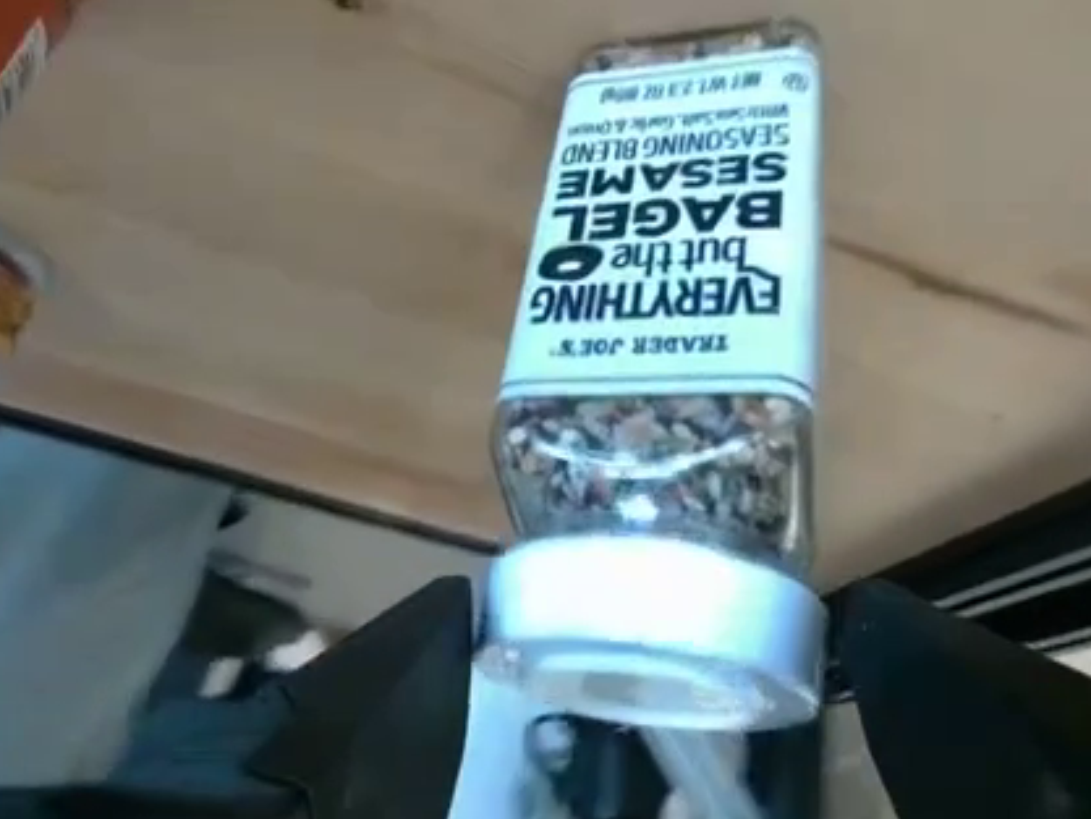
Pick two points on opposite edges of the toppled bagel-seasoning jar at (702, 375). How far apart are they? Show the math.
Actual size ≈ 3.9 cm
Endpoints: (506, 375), (814, 375)
Apparent size = 814 - 506 = 308 px
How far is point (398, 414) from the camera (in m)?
0.278
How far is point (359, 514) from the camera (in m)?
0.359
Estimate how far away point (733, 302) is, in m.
0.110
